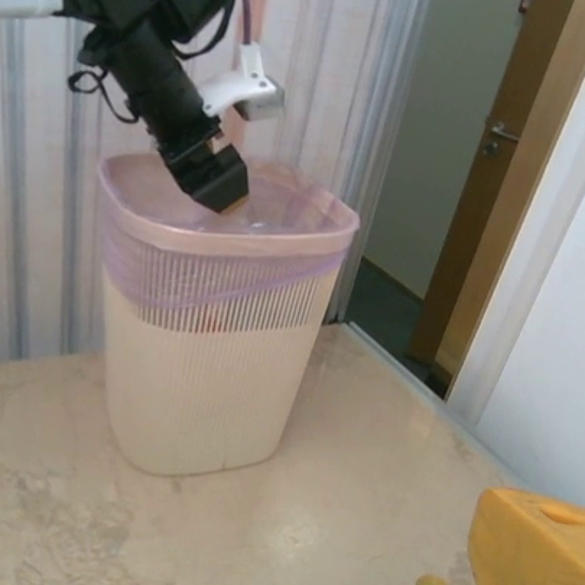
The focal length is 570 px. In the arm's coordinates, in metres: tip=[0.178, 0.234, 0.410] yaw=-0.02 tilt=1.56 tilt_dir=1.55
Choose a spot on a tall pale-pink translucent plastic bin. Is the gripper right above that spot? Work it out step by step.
Tall pale-pink translucent plastic bin: at (218, 298)
Spot straight below the gripper: below the image
Error right in the image: about 0.015 m
Error up in the image: about 0.385 m
Image right, in the arm's axes = (cos(yaw), sin(yaw)) = (cos(-0.02), sin(-0.02)) = (1.000, -0.020)
Image up, in the arm's axes = (-sin(yaw), cos(yaw)) = (0.020, 1.000)
Move = error right * image right + error up * image up = 0.015 * (1.000, -0.020) + 0.385 * (0.020, 1.000) = (0.023, 0.385) m
Goal = tip + move = (0.178, 0.234) + (0.023, 0.385) = (0.201, 0.619) m
Length of the move = sqrt(0.023^2 + 0.385^2) = 0.386 m
Lined up (within 0.02 m)? 0.386 >= 0.02, so no
